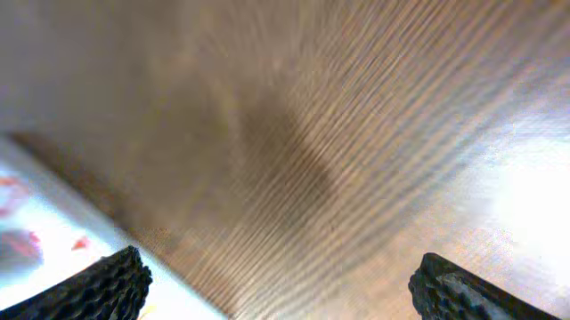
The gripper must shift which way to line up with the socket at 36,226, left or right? left
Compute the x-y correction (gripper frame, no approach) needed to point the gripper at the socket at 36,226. left: 5.4 inches; down: 1.2 inches
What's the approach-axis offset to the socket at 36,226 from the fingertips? 2.3 inches
